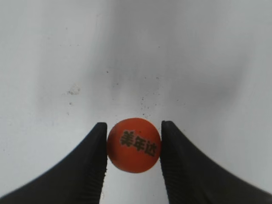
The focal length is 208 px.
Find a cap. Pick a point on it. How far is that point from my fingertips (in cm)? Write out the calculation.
Where the fingertips would meet: at (135, 138), depth ~ 12.1 cm
Cap: at (134, 145), depth ~ 10.4 cm
Forward = object depth - fingertip depth = 10.4 - 12.1 = -1.7 cm
Right of the fingertips ~ 0.0 cm
Down from the fingertips ~ -0.1 cm
Straight-line distance = sqrt(forward**2 + right**2 + down**2) = sqrt((-1.7)**2 + 0.0**2 + (-0.1)**2) = 1.7 cm
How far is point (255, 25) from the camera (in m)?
0.140
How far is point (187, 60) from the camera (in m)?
0.144
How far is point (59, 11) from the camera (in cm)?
13.2
